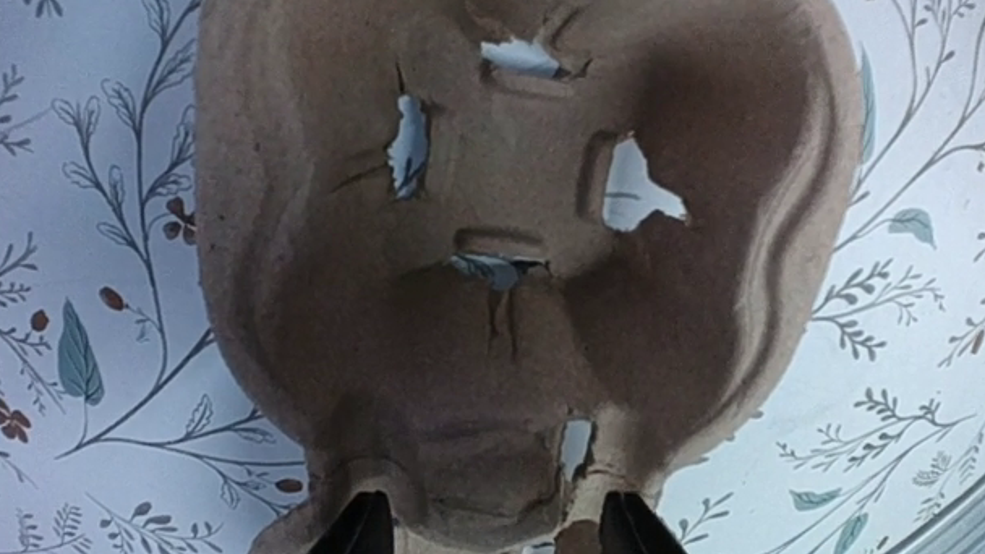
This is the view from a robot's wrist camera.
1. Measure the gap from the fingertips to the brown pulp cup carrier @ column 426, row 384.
2.9 cm.
